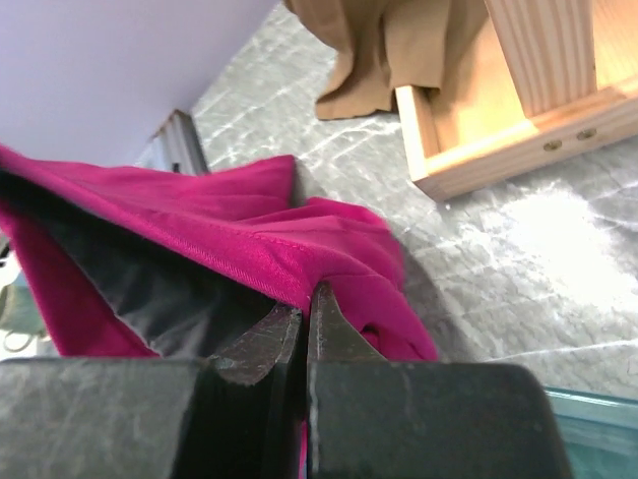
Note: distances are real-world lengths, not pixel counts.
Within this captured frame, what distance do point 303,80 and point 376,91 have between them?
150 mm

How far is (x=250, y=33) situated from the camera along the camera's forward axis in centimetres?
71.6

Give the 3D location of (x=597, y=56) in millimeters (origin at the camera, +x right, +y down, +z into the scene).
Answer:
(229, -150, 320)

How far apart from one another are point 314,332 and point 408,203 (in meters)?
0.323

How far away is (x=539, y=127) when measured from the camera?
0.286m

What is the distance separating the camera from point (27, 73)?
2.094 ft

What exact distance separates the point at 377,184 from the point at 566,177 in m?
0.178

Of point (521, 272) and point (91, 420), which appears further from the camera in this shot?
point (521, 272)

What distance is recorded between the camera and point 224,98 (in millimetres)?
692

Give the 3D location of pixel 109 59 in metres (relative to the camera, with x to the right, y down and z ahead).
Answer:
(-0.351, -0.301, 0.666)

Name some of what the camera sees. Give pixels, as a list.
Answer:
- skirt [197, 231]

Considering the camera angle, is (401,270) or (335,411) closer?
(335,411)

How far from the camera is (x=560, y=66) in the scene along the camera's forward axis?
24.8cm

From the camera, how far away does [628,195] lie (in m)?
0.283

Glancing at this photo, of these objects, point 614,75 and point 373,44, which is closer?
point 614,75

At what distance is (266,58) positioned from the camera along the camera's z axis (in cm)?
64.2

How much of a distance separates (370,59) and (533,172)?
22.1 centimetres

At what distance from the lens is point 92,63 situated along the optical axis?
0.662 meters
